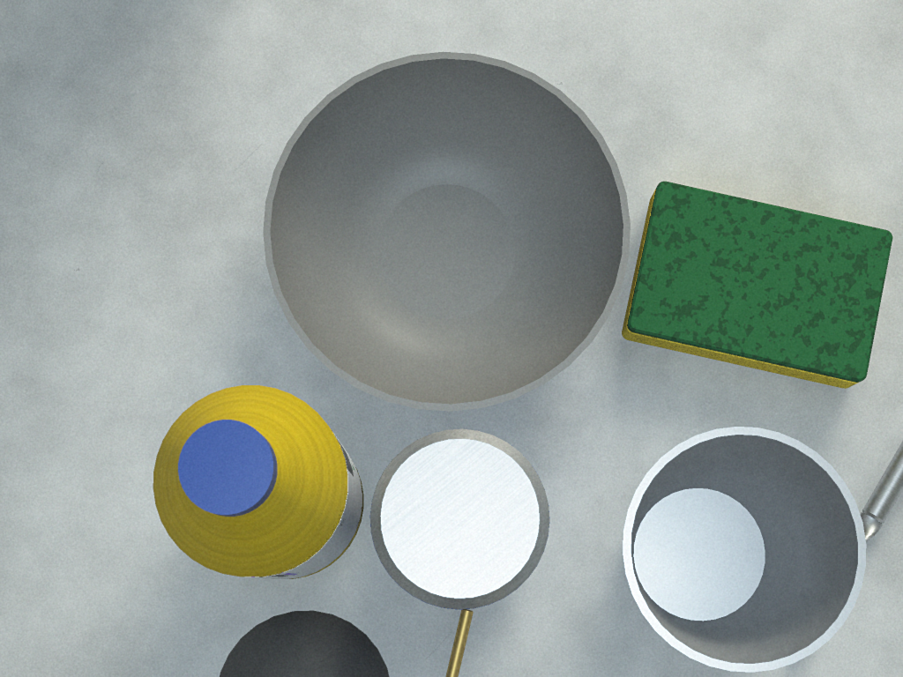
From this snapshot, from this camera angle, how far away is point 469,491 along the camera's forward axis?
0.599 m

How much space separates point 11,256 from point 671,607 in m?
0.332

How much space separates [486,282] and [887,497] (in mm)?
199

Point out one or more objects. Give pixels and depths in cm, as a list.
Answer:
- sponge (757, 285): 70.6 cm
- bowl (446, 231): 73.4 cm

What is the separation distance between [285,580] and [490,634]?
93 mm

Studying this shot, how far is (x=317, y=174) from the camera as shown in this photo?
0.715 meters

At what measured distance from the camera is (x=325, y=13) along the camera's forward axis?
2.471ft

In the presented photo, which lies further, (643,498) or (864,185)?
(864,185)

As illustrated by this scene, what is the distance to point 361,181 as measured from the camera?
2.397 feet

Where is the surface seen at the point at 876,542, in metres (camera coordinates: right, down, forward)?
(0.186, 0.090, 0.718)

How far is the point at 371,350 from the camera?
712mm

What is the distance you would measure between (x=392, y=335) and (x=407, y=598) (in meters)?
0.115

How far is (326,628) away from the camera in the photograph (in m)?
0.657

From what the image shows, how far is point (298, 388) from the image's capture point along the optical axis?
72.7cm

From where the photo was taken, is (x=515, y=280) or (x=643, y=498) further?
(x=515, y=280)

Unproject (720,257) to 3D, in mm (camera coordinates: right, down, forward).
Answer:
(116, -35, 708)

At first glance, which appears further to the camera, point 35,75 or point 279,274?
point 35,75

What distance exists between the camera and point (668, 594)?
0.710 m
